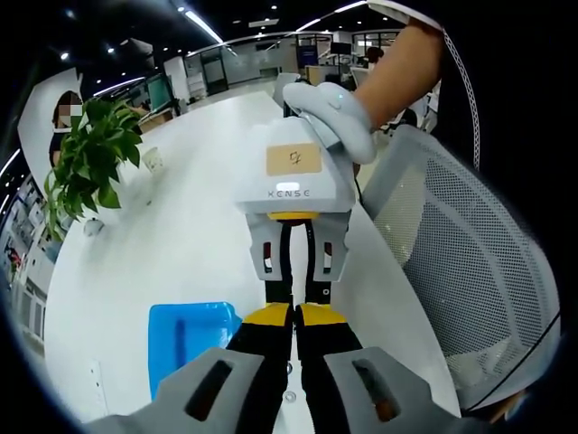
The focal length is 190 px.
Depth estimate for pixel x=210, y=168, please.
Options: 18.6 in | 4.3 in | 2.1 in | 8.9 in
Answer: 18.6 in
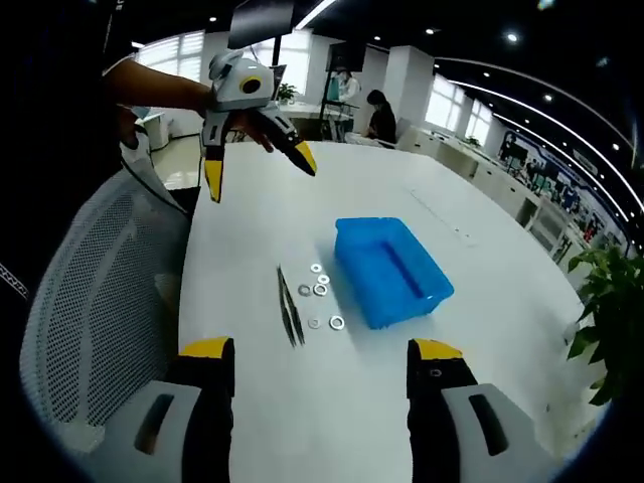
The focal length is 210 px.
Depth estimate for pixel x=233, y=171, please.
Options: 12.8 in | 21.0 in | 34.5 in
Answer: 21.0 in
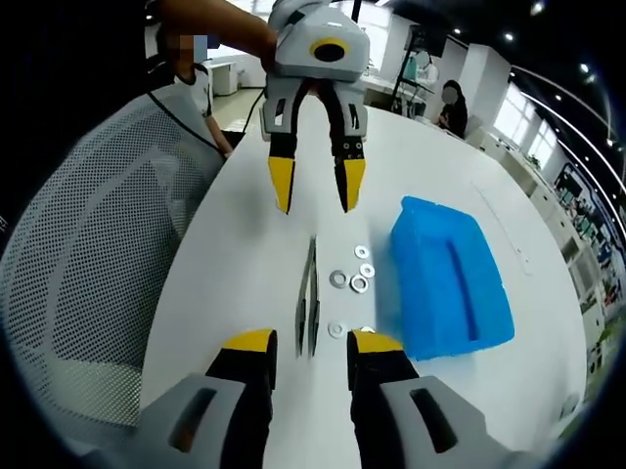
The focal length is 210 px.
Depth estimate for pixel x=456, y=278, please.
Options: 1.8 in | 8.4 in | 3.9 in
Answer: 8.4 in
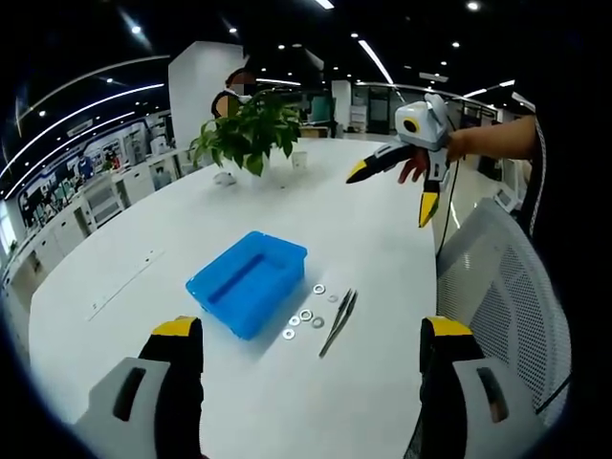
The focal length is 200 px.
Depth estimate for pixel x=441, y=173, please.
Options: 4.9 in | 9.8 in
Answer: 9.8 in
